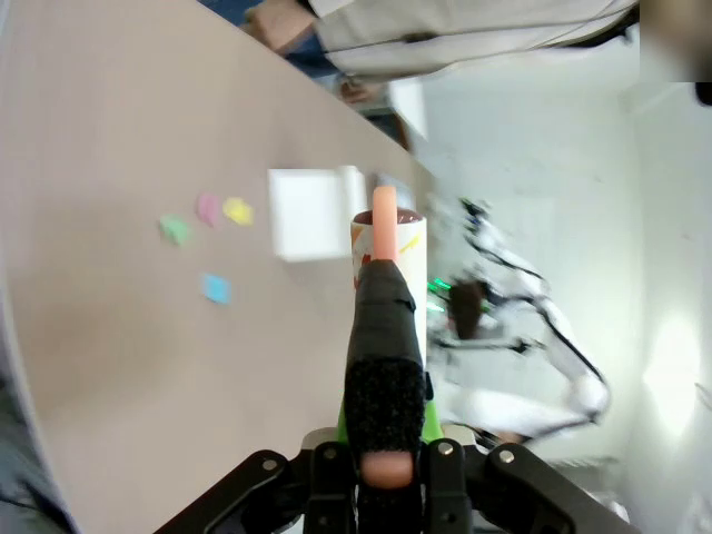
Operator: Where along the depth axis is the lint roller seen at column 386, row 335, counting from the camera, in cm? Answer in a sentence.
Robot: In this image, the depth of the lint roller seen at column 386, row 335 is roughly 10.5 centimeters.
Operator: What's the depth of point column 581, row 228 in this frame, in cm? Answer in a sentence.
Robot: The z-distance from the camera to point column 581, row 228 is 343.3 centimeters.
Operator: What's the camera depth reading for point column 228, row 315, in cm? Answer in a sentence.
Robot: The distance between the lens and point column 228, row 315 is 38.1 centimeters.
